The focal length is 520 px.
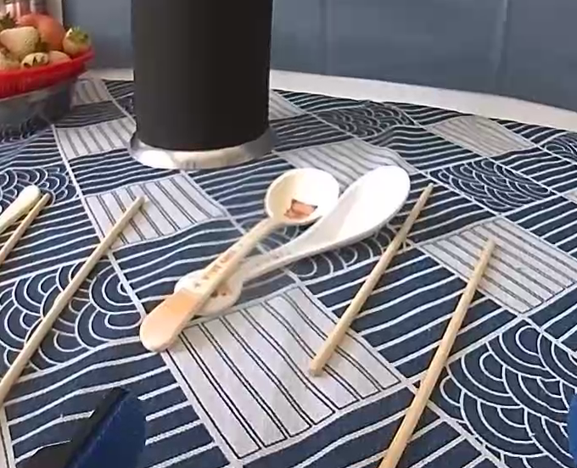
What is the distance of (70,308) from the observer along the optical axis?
0.230m

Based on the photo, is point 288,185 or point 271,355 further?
point 288,185

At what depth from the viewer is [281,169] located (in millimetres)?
364

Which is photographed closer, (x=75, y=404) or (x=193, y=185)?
(x=75, y=404)

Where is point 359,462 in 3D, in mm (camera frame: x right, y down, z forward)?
(22, 76, 161)

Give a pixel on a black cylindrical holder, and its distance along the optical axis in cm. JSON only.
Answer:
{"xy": [201, 43], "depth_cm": 32.8}

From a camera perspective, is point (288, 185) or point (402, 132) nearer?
point (288, 185)

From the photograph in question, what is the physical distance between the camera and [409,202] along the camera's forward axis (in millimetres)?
326

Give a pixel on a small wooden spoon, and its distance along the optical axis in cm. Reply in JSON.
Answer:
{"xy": [182, 310], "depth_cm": 21.7}

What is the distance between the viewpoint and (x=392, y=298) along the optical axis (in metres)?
0.241

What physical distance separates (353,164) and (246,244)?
0.482ft

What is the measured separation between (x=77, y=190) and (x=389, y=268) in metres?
0.213

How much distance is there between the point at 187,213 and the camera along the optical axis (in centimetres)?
30.8

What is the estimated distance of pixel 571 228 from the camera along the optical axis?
30.2 cm

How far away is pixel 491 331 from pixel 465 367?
29 millimetres

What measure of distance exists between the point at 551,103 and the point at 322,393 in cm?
47.9

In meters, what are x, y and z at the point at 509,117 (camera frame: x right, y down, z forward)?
(0.223, -0.121, 0.489)

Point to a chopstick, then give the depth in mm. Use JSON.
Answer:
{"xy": [424, 391], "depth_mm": 184}

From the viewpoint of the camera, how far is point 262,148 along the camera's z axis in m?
0.388

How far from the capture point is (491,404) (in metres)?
0.182
